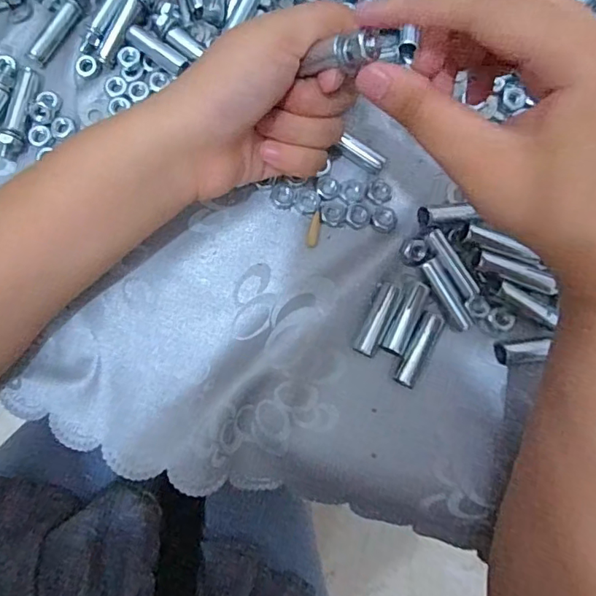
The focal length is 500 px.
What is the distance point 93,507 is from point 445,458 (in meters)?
0.271

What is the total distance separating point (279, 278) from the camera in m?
0.273

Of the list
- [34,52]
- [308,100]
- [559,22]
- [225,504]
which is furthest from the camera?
[225,504]

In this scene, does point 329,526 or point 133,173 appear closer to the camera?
point 133,173

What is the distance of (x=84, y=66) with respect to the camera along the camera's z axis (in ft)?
0.851

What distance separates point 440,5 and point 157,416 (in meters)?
0.216

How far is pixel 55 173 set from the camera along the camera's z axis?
0.192 m

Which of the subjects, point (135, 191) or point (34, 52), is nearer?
point (135, 191)

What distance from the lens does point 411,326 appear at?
0.907 ft

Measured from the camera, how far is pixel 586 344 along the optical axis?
8.26 inches

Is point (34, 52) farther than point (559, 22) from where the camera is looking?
Yes

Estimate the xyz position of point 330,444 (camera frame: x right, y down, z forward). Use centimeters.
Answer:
(1.3, 7.0, 27.1)

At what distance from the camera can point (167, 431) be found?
0.830 feet

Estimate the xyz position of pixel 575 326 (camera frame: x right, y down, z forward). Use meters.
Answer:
(0.101, 0.008, 0.214)

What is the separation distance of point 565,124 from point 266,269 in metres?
0.151

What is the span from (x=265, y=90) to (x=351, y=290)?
0.120m

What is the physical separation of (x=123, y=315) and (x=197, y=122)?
0.116 m

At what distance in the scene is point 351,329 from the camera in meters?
0.275

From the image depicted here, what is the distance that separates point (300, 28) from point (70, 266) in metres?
0.137

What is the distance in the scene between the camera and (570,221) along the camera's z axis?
181 millimetres

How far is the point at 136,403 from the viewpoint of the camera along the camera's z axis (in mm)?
253

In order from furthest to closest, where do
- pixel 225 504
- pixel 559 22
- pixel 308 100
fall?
pixel 225 504
pixel 308 100
pixel 559 22

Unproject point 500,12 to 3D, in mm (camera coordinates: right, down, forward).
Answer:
(64, -93, 162)
